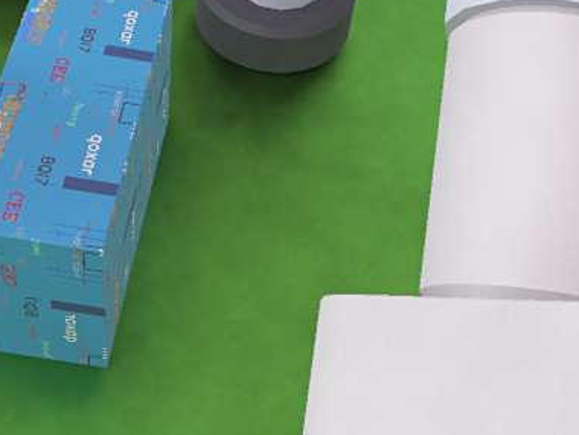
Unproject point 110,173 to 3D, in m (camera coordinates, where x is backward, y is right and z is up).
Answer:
(-0.527, -0.078, 0.019)

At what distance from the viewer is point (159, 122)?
0.633 m

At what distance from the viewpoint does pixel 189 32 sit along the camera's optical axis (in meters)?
0.720

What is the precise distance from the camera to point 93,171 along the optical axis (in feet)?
1.727

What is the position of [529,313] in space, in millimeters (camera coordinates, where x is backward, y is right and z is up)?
(-271, 54, -21)

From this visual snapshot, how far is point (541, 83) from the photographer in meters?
0.284

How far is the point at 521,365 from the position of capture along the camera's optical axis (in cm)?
26.9

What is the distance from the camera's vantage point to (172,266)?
61.6cm

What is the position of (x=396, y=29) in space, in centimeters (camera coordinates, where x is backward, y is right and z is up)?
(-74.0, 6.6, 11.5)

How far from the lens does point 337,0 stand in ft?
2.292

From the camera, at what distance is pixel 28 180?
0.520 metres

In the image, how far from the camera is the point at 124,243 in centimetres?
56.6
